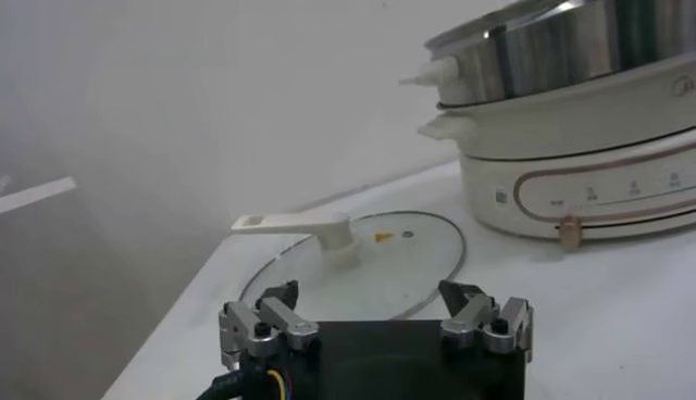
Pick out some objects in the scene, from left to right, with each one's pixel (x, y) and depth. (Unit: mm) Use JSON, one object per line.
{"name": "glass pot lid", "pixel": [386, 264], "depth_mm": 421}
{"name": "white electric cooker", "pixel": [573, 121], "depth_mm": 291}

